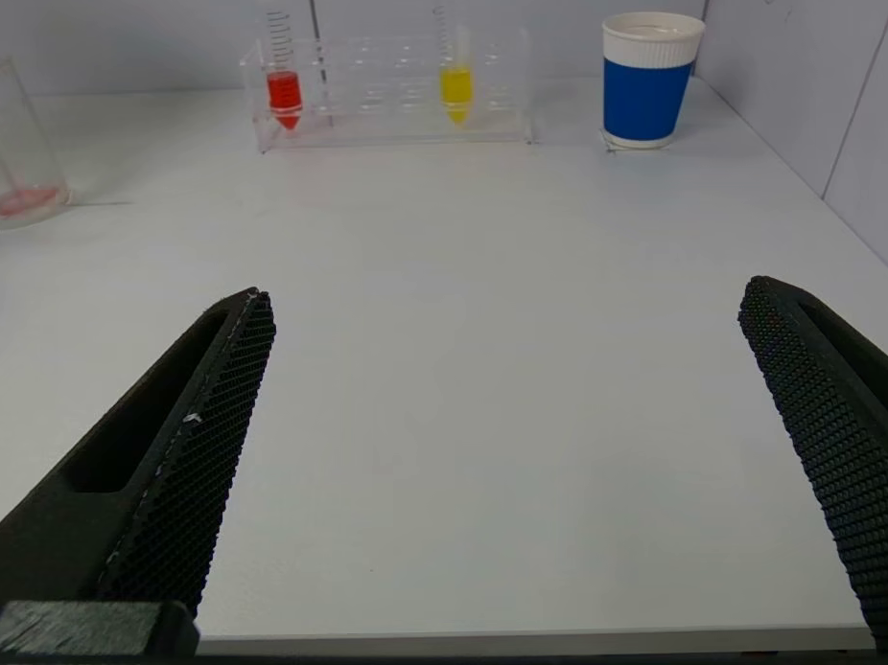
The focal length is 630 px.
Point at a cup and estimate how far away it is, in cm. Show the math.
Position in the image: (652, 38)
Opposite edges: (604, 80), (687, 80)
Apparent size = 687 − 604 = 83 px
Real size ≈ 6.2 cm
Distance = focal length × real size / apparent size = 630 × 6.2 / 83 = 47.1 cm
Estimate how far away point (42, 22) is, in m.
0.64
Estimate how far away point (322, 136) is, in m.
0.54
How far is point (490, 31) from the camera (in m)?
0.65
